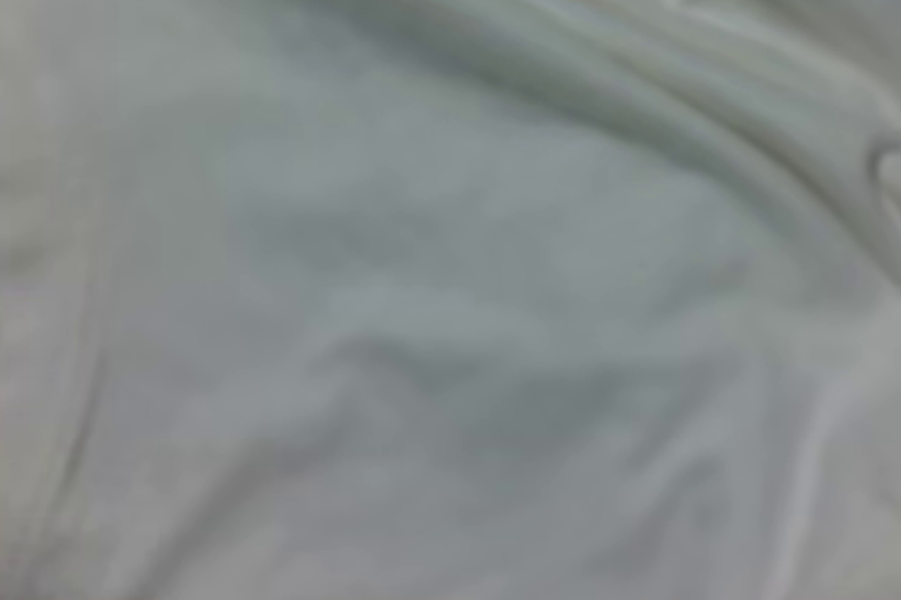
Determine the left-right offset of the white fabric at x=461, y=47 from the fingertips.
0.6 centimetres left

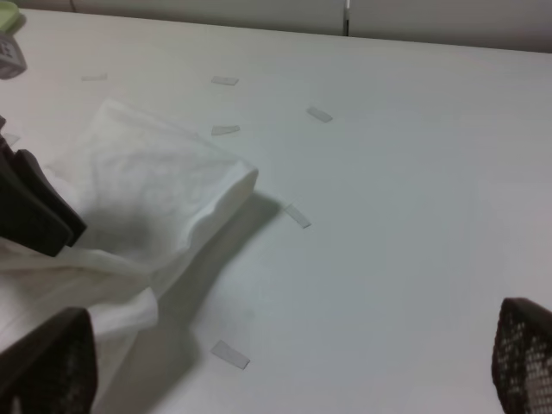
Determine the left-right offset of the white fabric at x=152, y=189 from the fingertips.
10.6 centimetres left

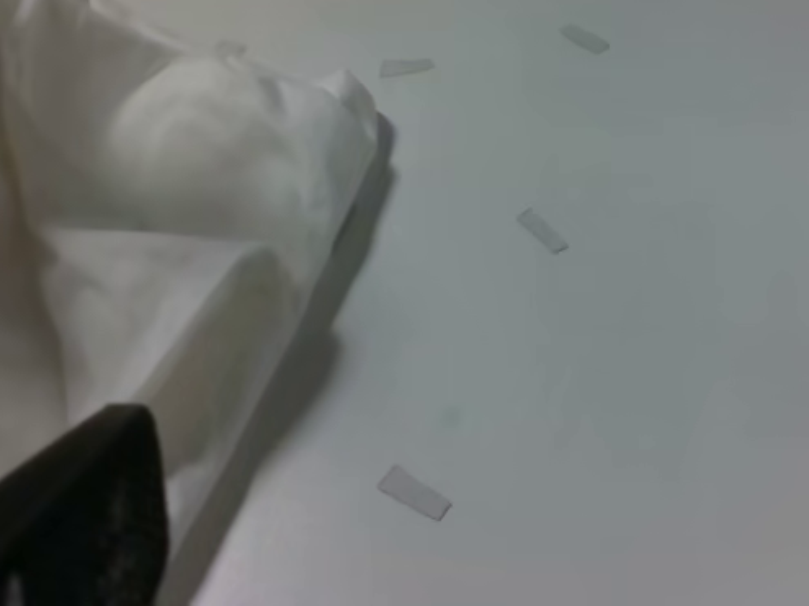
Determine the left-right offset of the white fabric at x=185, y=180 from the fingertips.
14.4 centimetres left

